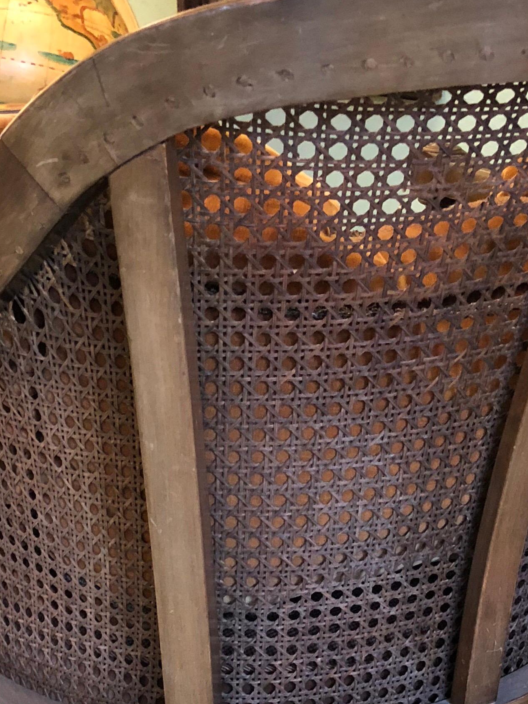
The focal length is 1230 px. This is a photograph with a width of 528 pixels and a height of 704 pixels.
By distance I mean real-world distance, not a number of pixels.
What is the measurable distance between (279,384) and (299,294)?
0.07 meters

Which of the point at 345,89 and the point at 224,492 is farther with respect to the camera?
the point at 224,492

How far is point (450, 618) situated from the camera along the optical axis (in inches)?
41.2

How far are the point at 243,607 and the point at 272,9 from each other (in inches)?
19.7

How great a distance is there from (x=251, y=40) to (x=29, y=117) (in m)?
0.16

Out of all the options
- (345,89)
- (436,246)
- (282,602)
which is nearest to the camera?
(345,89)

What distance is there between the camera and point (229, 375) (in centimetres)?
89

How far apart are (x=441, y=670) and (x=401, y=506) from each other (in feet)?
0.61

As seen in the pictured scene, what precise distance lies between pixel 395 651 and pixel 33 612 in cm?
33

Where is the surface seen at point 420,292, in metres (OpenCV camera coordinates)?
(0.11, -0.04, 0.87)

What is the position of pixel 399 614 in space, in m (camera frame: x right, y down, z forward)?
(0.11, 0.22, 1.02)

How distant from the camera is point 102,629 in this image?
3.42 feet

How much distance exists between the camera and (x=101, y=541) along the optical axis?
1.01m

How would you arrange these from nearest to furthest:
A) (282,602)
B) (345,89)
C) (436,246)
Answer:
1. (345,89)
2. (436,246)
3. (282,602)

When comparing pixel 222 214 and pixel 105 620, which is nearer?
pixel 222 214

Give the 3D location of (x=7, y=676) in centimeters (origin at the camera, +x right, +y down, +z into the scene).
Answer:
(-24, 31, 113)

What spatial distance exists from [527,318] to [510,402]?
0.07m

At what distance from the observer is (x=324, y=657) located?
1.02m

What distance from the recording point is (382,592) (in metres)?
1.02

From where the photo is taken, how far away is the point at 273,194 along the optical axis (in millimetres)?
822

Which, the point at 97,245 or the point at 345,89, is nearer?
the point at 345,89

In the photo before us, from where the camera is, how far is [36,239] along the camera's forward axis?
0.85m

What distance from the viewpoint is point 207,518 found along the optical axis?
36.4 inches
